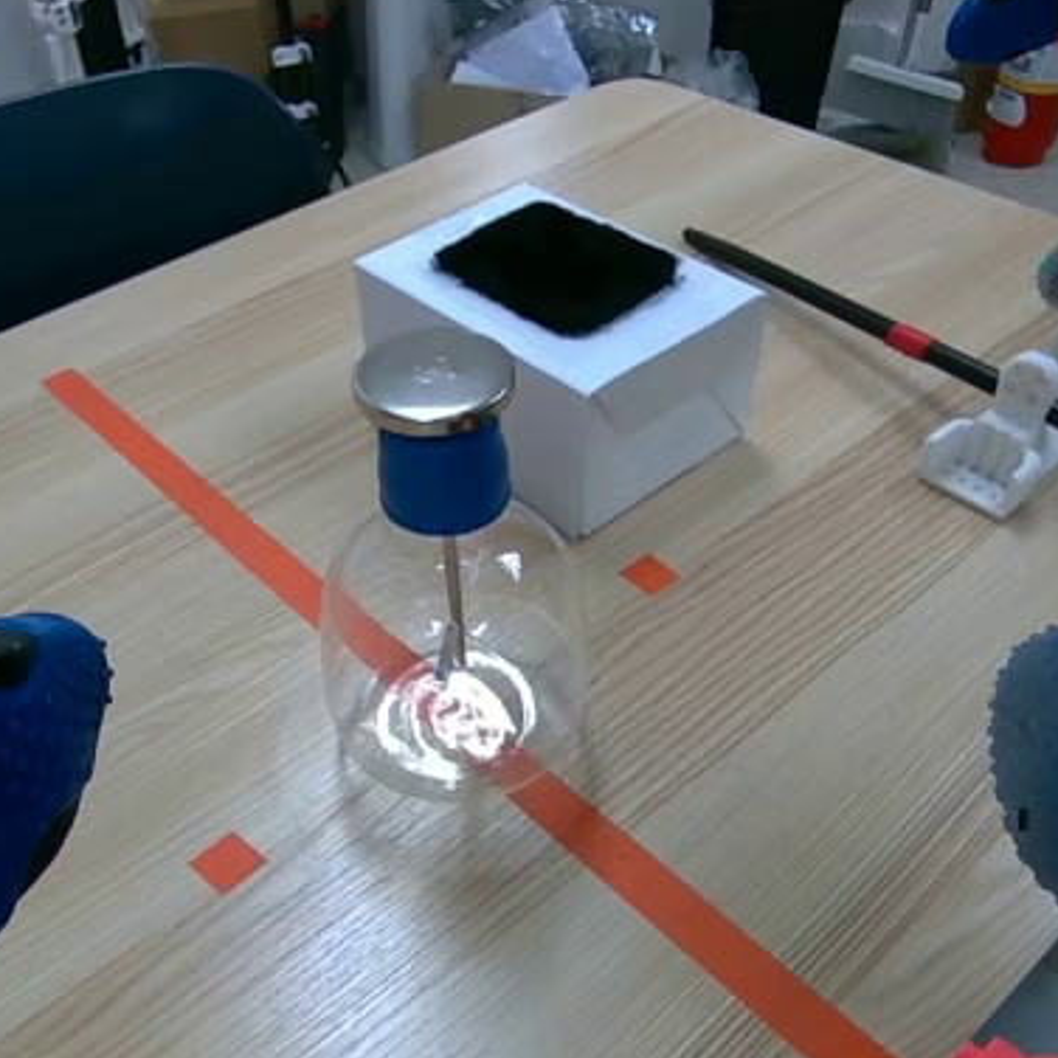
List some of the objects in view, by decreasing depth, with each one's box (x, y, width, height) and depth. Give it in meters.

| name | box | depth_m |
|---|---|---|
| cardboard box | [416, 59, 141, 96] | 2.210 |
| white box | [357, 186, 408, 351] | 0.456 |
| clear glass bottle | [321, 329, 267, 467] | 0.350 |

